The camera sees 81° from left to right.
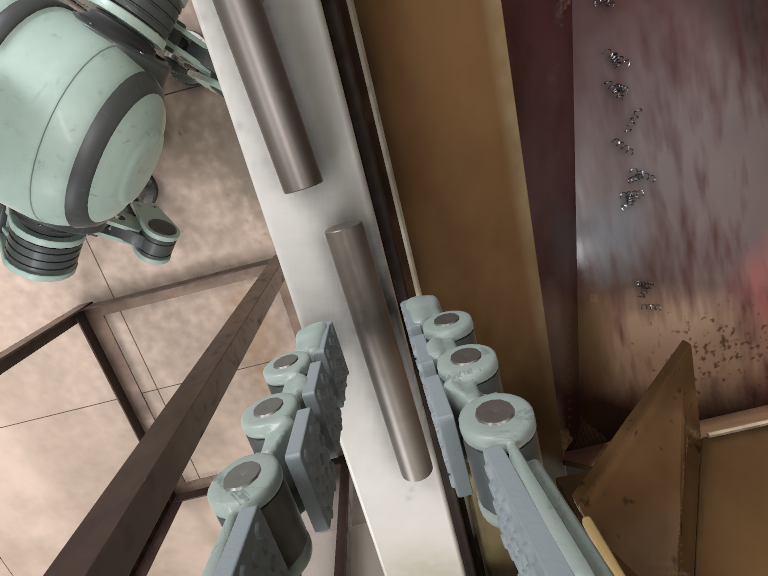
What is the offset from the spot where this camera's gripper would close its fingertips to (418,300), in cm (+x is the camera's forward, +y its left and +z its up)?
(0.7, -1.5, 2.0)

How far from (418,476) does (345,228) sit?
10.8 centimetres

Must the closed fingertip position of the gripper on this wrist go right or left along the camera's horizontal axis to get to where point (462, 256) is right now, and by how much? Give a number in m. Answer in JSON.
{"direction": "right", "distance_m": 0.053}

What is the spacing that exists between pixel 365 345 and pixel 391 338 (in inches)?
0.40

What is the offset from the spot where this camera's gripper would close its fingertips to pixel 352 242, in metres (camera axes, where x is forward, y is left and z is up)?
(0.007, 0.008, 0.040)

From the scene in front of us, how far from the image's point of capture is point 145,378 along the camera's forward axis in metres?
1.06

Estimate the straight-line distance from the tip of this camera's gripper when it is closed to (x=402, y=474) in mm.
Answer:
71

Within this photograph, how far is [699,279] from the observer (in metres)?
0.44

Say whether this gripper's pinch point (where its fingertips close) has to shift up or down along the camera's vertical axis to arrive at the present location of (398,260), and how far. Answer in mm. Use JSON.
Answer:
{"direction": "up", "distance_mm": 36}

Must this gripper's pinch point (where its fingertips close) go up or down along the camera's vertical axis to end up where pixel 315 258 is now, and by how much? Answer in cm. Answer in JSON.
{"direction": "up", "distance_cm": 3.5}

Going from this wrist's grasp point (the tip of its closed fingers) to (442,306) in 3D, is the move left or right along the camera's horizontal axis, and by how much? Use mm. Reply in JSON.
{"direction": "right", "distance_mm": 39}

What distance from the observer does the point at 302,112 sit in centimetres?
15.3

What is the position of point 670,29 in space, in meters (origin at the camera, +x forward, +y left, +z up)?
(0.404, -0.256, 0.231)

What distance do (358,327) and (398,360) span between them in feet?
0.07

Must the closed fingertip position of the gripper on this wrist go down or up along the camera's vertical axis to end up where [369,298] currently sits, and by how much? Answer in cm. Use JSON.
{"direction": "up", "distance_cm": 2.1}

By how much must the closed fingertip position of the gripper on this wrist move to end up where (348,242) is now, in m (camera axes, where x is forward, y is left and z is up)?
(0.006, 0.009, 0.040)

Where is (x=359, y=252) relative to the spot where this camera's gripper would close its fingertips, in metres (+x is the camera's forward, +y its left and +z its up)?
(0.009, 0.006, 0.037)

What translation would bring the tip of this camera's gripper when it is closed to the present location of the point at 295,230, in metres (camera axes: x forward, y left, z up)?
(0.018, 0.030, 0.045)

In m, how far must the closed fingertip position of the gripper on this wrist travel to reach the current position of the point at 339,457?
1.08

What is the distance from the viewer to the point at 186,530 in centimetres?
121.6
